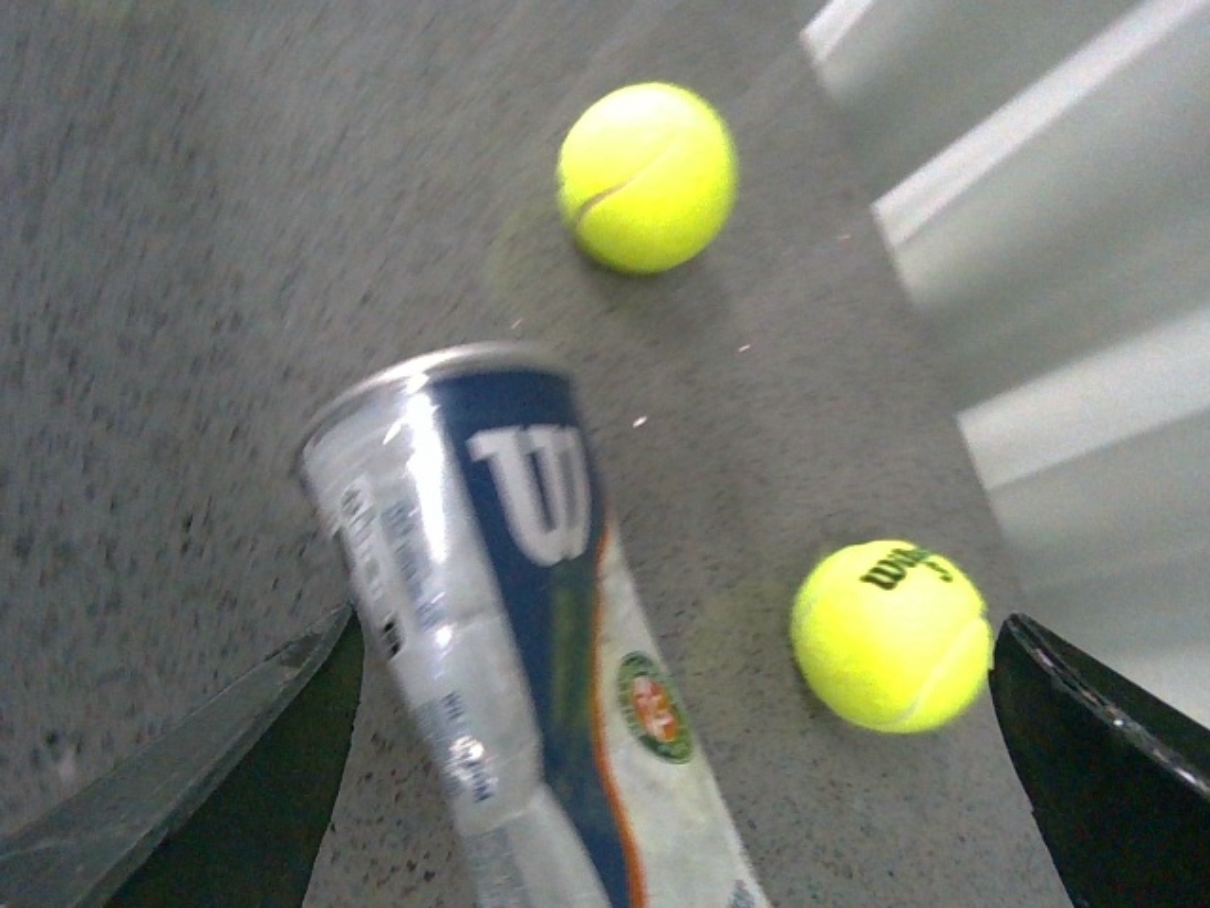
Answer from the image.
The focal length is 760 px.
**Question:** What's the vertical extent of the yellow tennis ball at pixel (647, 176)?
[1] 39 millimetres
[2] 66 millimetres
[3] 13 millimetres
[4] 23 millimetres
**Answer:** 2

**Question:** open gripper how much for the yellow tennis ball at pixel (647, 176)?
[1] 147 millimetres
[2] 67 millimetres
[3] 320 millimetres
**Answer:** 2

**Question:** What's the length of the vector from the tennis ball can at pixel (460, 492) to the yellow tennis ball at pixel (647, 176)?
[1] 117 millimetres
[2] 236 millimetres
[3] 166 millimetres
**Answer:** 3

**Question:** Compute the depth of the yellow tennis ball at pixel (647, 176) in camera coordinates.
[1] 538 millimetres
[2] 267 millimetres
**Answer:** 2

